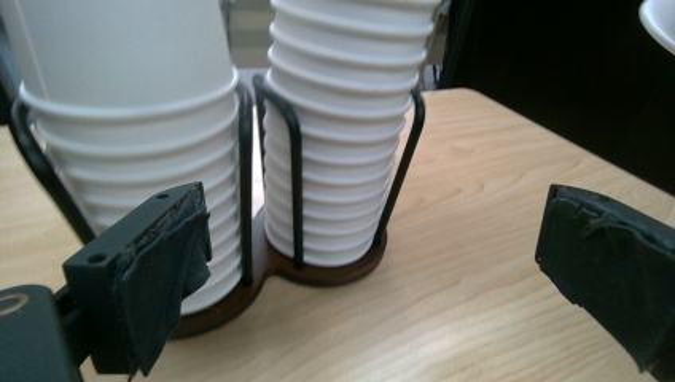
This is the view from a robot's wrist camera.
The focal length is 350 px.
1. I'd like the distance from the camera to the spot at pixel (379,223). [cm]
25.7 cm
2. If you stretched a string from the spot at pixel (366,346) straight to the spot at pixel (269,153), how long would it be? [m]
0.134 m
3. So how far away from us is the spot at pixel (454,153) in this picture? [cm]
42.9 cm
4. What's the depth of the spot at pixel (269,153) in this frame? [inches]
8.4 in
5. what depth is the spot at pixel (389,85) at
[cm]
17.3 cm
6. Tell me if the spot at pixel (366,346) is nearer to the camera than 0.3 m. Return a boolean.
true
